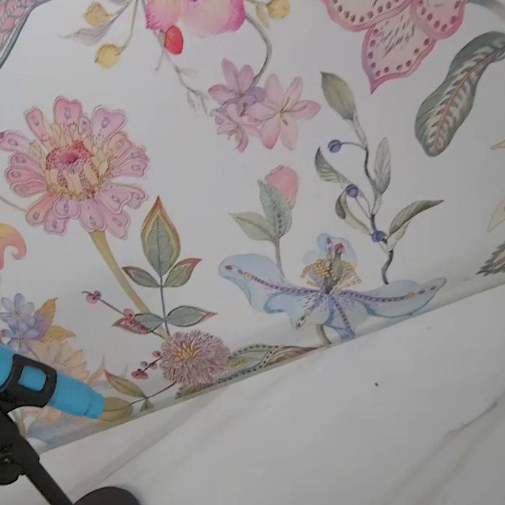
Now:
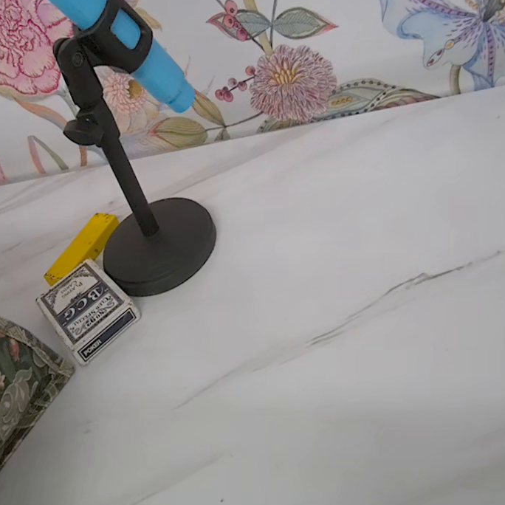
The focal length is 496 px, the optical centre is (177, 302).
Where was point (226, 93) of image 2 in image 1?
[141, 373]
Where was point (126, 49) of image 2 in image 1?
[35, 391]
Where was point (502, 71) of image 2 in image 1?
[355, 322]
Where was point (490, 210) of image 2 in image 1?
[367, 463]
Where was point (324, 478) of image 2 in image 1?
out of view
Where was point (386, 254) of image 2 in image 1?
out of view
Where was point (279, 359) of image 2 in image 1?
out of view
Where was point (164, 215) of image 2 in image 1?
out of view
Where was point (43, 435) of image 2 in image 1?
out of view
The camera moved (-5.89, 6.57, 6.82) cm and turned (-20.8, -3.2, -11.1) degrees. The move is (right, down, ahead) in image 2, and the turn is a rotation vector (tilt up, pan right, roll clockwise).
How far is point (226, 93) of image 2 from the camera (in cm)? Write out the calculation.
Same point in image 1: (141, 373)
Lens distortion: small, but non-square pixels can throw off triangulation
Depth by eye ≈ 55.0 cm
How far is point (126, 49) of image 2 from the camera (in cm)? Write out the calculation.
Same point in image 1: (35, 391)
Lens distortion: small, but non-square pixels can throw off triangulation
Depth by eye ≈ 35.9 cm
